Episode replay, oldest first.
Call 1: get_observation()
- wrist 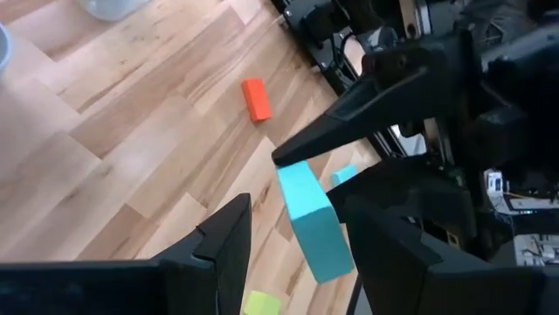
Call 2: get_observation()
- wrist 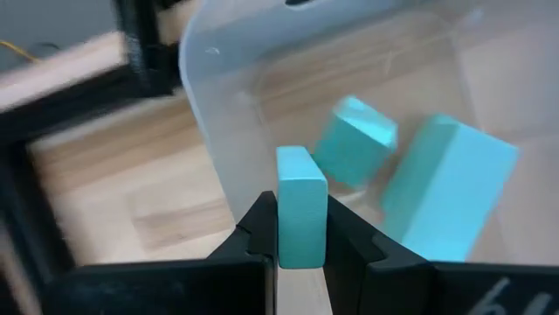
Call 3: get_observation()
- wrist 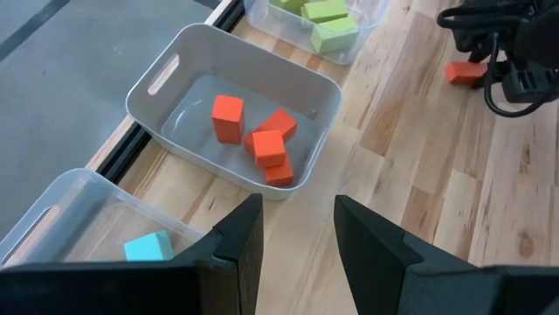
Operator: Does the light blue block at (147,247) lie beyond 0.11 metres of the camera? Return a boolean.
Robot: True
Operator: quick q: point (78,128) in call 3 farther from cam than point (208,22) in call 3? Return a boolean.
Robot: True
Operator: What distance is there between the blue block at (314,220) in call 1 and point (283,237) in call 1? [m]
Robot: 0.336
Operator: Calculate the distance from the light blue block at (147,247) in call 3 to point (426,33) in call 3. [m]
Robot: 0.500
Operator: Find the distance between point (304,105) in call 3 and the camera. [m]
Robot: 0.358
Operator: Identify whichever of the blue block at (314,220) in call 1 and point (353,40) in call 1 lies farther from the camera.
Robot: point (353,40) in call 1
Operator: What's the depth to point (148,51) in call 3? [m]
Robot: 1.430
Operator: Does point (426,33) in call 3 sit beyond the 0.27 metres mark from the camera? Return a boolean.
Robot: True
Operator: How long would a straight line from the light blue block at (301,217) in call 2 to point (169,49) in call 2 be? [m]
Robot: 0.123
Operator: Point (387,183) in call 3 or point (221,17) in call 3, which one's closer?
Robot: point (387,183) in call 3
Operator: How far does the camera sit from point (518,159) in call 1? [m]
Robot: 0.130
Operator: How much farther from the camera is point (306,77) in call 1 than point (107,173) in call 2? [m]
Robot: 0.324
